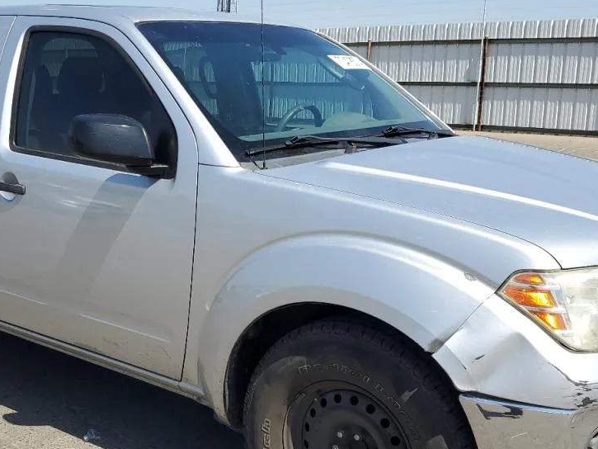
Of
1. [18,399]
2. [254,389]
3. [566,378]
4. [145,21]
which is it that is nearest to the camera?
[566,378]

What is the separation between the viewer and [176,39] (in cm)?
364

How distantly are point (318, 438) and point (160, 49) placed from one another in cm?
169

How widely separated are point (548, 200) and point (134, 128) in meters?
1.50

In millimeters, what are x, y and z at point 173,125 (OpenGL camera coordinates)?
(-487, 382, -3306)

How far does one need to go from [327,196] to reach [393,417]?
0.76 m

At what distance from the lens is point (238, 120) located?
341cm

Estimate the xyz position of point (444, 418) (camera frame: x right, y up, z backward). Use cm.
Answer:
(44, -59, -261)

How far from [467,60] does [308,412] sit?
20946 mm

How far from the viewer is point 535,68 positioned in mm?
21960

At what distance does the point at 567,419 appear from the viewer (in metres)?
2.45

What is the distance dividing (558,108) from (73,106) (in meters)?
19.5

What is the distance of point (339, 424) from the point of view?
2.90 meters

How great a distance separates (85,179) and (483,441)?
1911 mm

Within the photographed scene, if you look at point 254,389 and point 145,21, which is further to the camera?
point 145,21

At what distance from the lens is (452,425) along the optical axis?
2605 mm

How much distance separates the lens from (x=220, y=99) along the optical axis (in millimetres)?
3450

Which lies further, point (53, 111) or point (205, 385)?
point (53, 111)

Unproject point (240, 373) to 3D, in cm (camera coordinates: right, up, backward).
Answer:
(-22, -56, -317)

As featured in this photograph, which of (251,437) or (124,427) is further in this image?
(124,427)

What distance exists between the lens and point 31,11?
156 inches

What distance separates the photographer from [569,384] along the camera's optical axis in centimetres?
244

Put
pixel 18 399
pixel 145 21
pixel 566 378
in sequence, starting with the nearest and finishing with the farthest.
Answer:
pixel 566 378 → pixel 145 21 → pixel 18 399
